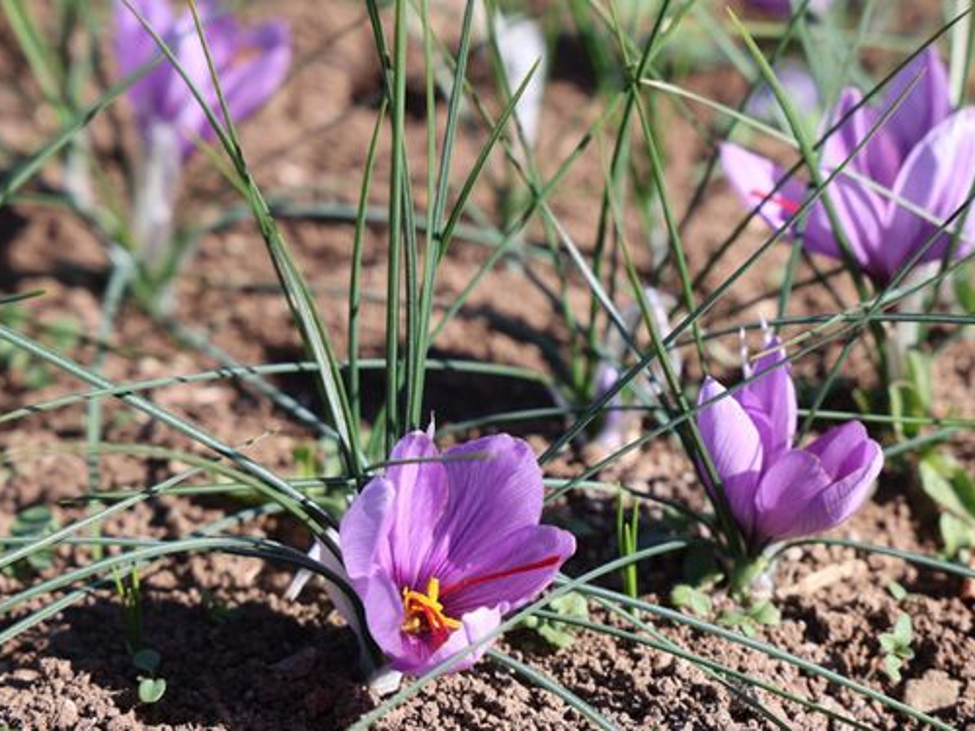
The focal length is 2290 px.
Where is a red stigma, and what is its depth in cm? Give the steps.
Pixel: (504, 574)
Opposite edges: (445, 589), (560, 558)
Size in pixels = sqrt((560 - 445)^2 + (589 - 558)^2) = 119 px
Real size ≈ 2.3 cm
Depth = focal length * real size / size in pixels = 2290 * 2.3 / 119 = 44.3 cm
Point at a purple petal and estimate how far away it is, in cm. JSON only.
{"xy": [944, 190], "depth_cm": 51.1}
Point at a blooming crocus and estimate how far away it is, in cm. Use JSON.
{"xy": [901, 178], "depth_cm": 51.0}
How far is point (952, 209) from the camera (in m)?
0.512
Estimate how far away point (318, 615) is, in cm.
49.6
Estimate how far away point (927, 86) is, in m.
0.526
